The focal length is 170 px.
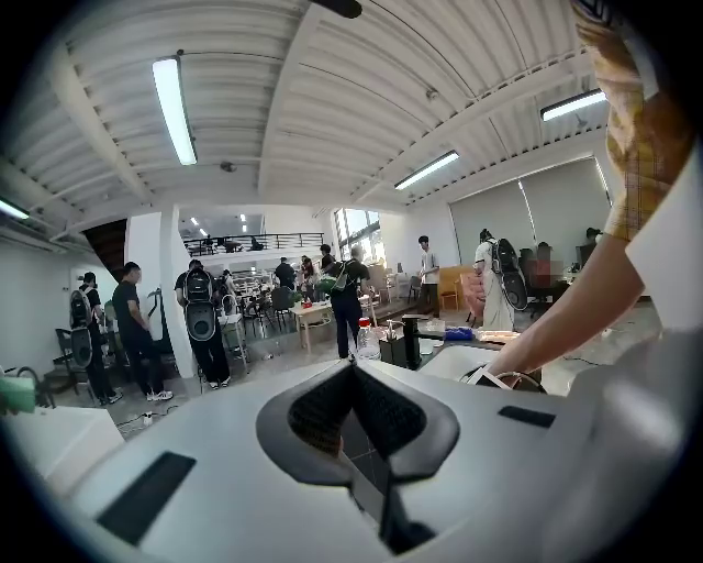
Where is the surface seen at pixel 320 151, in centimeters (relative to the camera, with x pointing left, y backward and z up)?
(46.8, -212.9, 194.5)

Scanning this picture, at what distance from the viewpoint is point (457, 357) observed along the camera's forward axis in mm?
597

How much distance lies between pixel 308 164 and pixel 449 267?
378.3 cm

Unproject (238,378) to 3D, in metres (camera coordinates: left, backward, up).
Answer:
(1.614, -1.922, -1.425)

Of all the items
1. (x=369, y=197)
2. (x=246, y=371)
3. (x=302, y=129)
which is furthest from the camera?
(x=369, y=197)

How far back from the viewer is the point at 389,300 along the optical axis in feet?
15.730

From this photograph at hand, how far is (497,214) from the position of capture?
2987mm

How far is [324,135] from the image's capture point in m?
1.830

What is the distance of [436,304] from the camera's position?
3508 millimetres

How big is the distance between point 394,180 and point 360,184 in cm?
73.6

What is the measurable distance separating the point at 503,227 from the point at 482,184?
1103 millimetres

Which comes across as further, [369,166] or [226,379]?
[369,166]

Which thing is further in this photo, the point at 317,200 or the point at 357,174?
the point at 317,200

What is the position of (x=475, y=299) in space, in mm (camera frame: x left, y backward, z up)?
(-2190, -2543, -351)

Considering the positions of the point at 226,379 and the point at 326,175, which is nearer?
the point at 226,379

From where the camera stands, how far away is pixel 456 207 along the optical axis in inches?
143.52

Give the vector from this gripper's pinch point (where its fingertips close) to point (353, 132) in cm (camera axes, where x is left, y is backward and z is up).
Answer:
(-1.9, -173.4, 207.5)

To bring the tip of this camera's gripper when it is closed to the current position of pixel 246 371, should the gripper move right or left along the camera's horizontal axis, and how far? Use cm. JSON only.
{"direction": "left", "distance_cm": 161.3}

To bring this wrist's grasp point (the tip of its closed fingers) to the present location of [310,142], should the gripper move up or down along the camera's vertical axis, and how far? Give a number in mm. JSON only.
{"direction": "up", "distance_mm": 1976}

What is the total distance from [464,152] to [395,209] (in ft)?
7.437

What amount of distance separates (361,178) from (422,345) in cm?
333.3

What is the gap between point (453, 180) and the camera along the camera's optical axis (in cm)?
336.4

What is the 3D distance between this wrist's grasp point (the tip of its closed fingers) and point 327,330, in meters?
3.273

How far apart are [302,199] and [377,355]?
3427 millimetres

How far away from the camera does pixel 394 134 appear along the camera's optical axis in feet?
6.345

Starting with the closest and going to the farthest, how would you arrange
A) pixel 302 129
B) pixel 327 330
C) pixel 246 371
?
1. pixel 302 129
2. pixel 246 371
3. pixel 327 330

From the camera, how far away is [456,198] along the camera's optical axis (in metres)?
3.508
